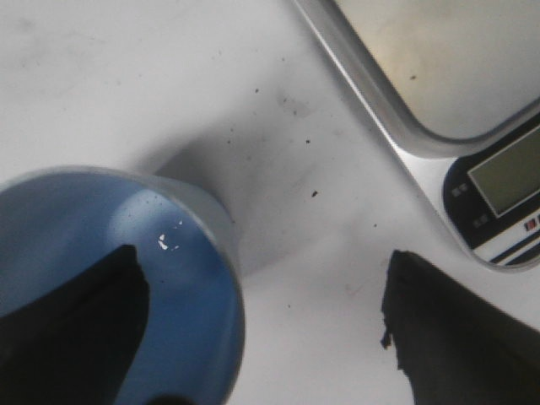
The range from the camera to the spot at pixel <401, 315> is 0.105 metres.
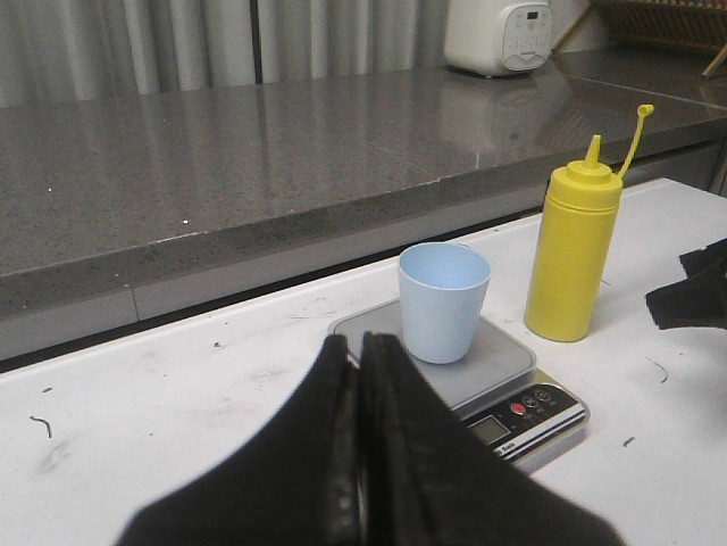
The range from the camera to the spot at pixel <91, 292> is 0.526 metres.
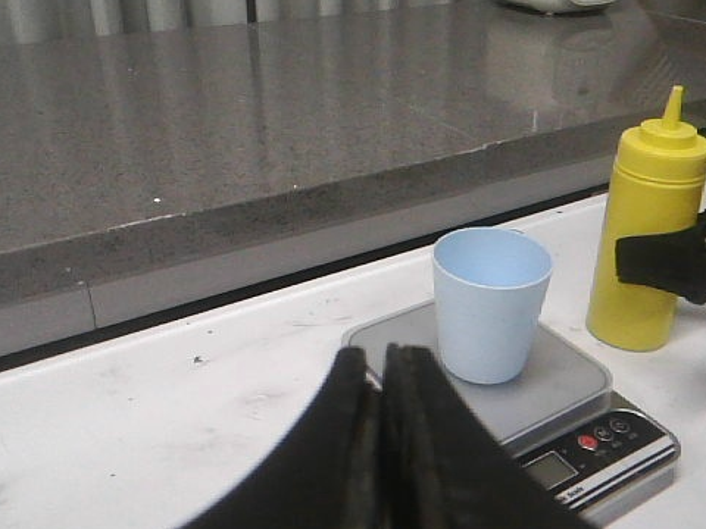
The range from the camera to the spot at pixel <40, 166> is 0.646 metres.
